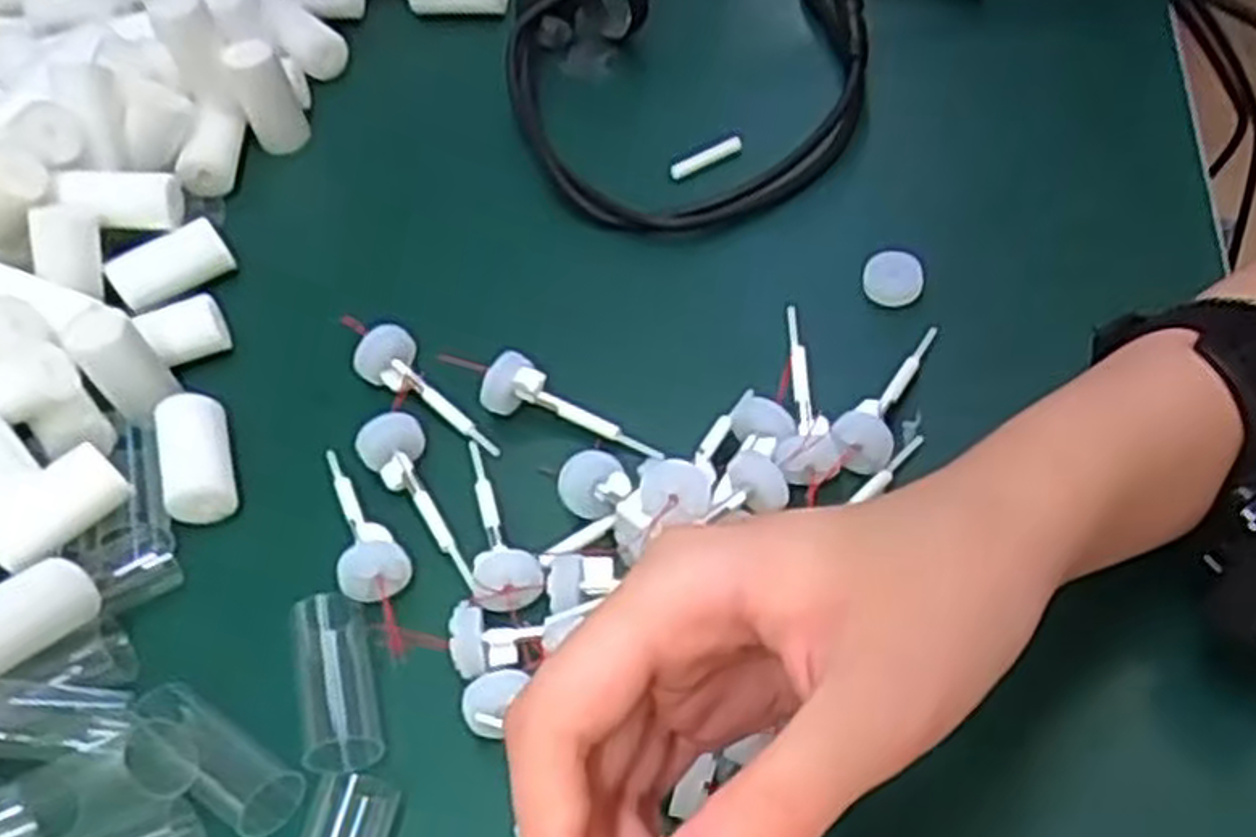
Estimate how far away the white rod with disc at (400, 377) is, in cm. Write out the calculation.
Opposite edges: (352, 363), (500, 450)
Actual size: about 5.8 cm
Size in pixels = sqrt((500 - 352)^2 + (450 - 363)^2) = 172 px
Focal length: about 1130 px
Depth = focal length * actual size / size in pixels = 1130 * 5.8 / 172 = 38.1 cm
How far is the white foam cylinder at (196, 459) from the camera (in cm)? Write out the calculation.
Opposite edges: (185, 392), (204, 526)
Actual size: about 4.4 cm
Size in pixels = sqrt((204 - 185)^2 + (526 - 392)^2) = 135 px
Depth = focal length * actual size / size in pixels = 1130 * 4.4 / 135 = 36.8 cm
